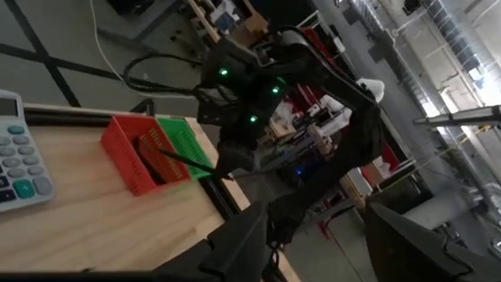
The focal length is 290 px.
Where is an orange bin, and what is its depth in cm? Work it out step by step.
Location: (133, 130)
Opposite edges: (120, 116), (163, 187)
Apparent size = sqrt((163 - 120)**2 + (187 - 116)**2) = 83 px
True size ~ 15.4 cm
Distance = focal length * true size / apparent size = 290 * 15.4 / 83 = 53.8 cm
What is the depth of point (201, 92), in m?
0.449
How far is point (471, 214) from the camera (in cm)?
465.1
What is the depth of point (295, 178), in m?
3.268
